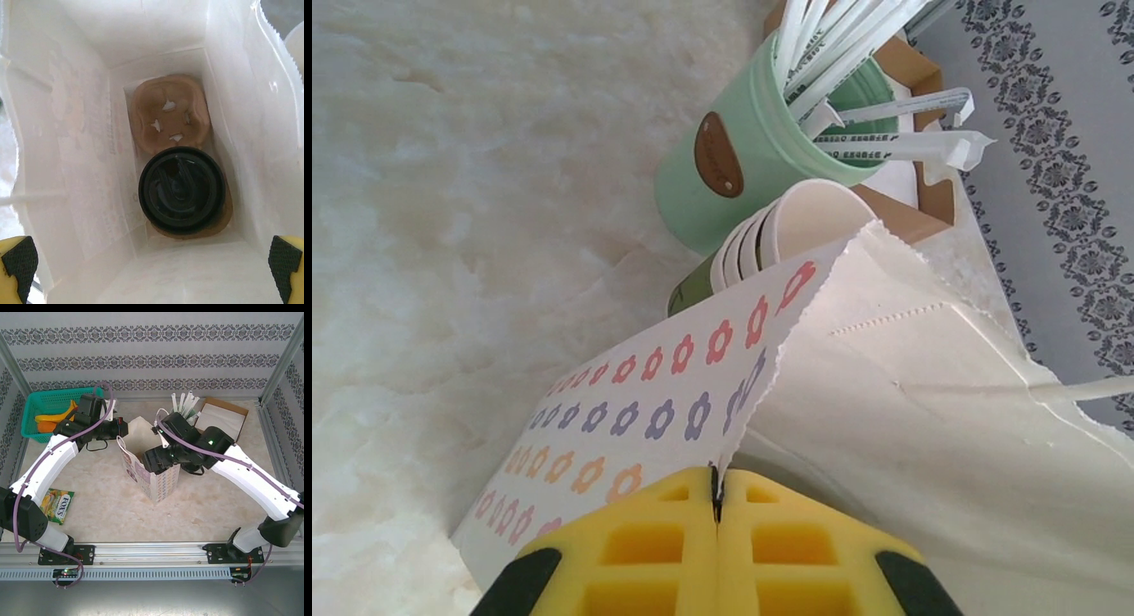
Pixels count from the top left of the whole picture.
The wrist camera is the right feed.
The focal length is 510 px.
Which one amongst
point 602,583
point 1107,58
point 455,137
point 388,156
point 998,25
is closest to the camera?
point 602,583

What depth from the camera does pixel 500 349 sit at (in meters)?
0.318

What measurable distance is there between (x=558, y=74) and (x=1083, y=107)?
0.600 m

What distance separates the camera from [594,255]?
366 mm

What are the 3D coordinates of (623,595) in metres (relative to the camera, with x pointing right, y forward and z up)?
(-0.011, 0.060, -0.034)

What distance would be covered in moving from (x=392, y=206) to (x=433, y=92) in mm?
87

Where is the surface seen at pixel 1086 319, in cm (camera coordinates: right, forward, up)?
(47.6, 63.8, -0.9)

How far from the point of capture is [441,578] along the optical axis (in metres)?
0.274

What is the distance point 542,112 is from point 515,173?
0.057 metres

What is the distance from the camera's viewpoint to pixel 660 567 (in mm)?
61

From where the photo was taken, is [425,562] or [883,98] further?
[883,98]

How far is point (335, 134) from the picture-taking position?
300 millimetres

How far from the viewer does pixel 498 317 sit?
32.2cm

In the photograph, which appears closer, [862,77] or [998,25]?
[862,77]

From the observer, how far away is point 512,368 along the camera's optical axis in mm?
319

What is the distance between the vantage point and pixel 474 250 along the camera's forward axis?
324mm

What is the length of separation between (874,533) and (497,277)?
1.019 feet

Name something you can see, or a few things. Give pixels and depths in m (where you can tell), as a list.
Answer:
- pale green holder (737,154): 0.316 m
- paper bag (658,425)
- counter (466,192): 0.331 m
